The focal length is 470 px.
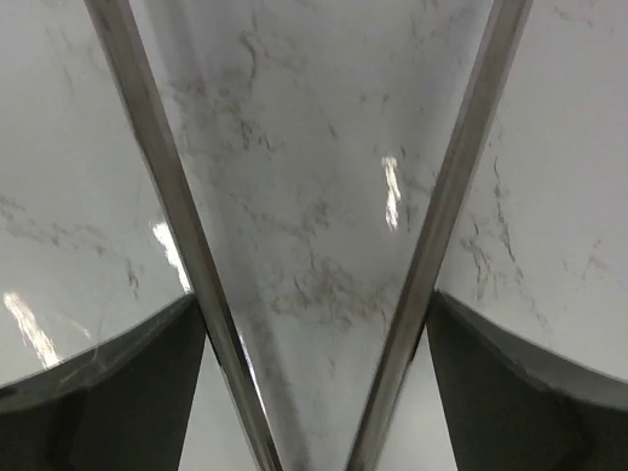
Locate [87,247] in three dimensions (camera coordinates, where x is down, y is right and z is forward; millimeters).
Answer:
(4, -71, 149)

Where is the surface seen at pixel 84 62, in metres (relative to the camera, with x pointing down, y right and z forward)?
(-0.049, -0.065, 0.134)

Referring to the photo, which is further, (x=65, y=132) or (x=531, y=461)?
(x=65, y=132)

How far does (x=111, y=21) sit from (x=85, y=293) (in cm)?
8.3

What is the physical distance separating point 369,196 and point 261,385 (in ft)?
0.243

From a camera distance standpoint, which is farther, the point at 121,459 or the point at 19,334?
the point at 19,334

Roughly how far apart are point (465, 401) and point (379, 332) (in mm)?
46

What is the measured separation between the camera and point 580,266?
0.484ft

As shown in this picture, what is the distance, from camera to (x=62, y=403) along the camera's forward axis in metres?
0.070

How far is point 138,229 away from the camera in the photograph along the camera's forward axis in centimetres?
14.7

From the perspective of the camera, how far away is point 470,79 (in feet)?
0.438

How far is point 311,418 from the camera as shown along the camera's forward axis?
0.540 ft

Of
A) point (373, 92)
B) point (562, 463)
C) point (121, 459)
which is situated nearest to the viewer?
point (562, 463)

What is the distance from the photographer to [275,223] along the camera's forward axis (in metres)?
0.146

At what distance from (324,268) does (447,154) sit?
0.051 meters

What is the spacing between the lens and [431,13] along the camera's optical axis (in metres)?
0.129

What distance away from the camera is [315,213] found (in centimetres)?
14.5

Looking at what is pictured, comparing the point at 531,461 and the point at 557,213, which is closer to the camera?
the point at 531,461

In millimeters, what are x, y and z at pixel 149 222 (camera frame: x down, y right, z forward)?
(-4, -51, 147)

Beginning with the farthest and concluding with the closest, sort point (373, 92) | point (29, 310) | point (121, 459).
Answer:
point (29, 310) > point (373, 92) > point (121, 459)

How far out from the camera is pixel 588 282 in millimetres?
149

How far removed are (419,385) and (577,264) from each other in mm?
65

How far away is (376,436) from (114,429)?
0.106m
